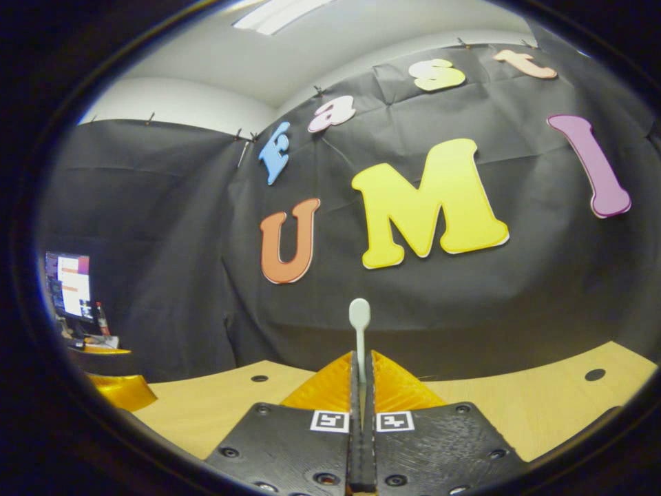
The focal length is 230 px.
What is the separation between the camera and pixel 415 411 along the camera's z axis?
56mm

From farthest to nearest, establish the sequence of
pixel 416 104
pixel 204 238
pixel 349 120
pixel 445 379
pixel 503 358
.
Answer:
1. pixel 204 238
2. pixel 349 120
3. pixel 416 104
4. pixel 445 379
5. pixel 503 358

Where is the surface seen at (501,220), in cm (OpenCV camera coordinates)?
(35.6, -7.0, 36.0)

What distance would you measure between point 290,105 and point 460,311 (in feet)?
8.031

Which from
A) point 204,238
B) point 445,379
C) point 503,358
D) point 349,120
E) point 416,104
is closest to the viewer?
point 503,358

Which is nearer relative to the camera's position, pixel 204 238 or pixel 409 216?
pixel 409 216

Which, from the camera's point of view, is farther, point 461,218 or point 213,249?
point 213,249

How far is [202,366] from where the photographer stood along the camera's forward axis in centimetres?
83.5

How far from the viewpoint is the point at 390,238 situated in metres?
0.533

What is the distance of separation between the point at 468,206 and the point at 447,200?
0.175 feet

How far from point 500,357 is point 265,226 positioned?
957mm

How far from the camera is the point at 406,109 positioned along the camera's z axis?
571mm

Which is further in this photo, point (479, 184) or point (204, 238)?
point (204, 238)

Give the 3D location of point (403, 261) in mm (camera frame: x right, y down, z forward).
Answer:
(171, 36, 497)

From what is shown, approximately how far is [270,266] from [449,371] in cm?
71.4

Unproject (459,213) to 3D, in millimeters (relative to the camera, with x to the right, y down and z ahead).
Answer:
(285, -90, 428)

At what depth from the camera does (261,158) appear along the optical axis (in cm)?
115.8

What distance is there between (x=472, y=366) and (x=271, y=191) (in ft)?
3.423

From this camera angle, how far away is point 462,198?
16.82 inches

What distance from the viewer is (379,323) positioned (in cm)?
49.6

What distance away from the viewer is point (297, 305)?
2.247ft

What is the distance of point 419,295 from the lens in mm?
452

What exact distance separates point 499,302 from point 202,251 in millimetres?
1300
